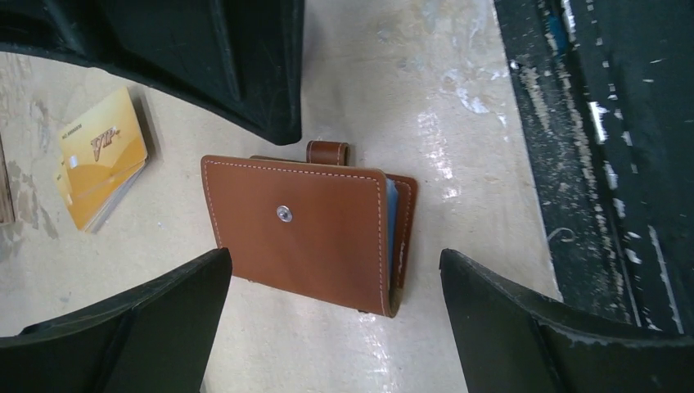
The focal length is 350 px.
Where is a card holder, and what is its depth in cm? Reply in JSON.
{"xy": [299, 212], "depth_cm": 16.6}
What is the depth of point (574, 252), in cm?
15.5
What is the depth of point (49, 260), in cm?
30.4
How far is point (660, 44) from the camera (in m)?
0.136
